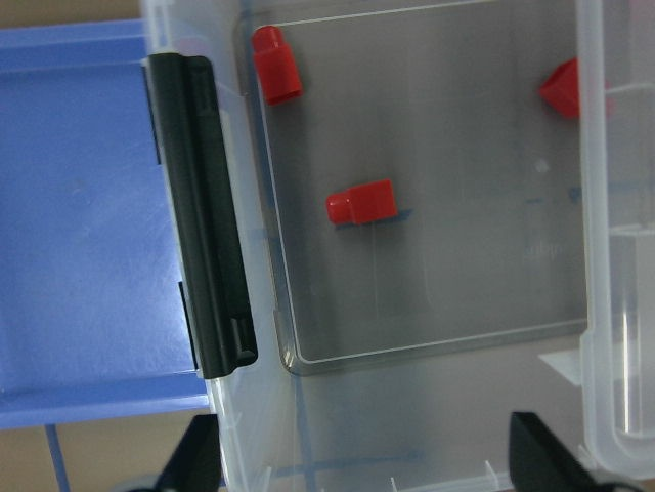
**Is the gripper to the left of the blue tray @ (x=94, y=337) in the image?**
nope

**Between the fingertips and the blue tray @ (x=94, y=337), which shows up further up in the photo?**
the blue tray @ (x=94, y=337)

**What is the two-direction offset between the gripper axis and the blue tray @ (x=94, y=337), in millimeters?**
left: 231, then down: 55

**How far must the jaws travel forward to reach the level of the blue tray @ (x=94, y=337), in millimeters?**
274

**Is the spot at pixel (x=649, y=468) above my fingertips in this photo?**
nope

